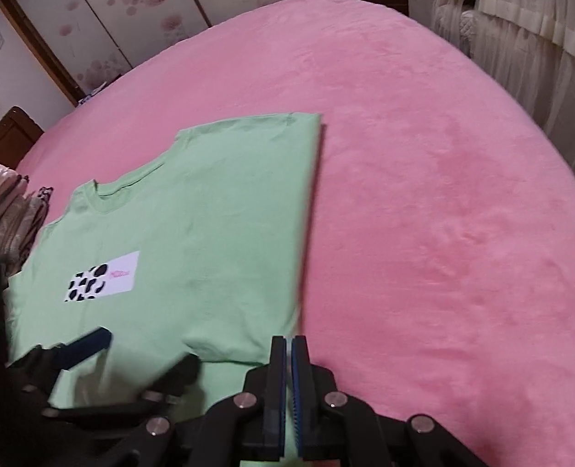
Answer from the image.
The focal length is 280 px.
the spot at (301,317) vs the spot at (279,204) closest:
The spot at (301,317)
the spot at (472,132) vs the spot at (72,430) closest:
The spot at (72,430)
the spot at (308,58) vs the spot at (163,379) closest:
The spot at (163,379)
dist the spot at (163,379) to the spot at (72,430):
6.1cm
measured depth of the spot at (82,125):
81.4cm
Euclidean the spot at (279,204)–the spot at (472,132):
16.9cm
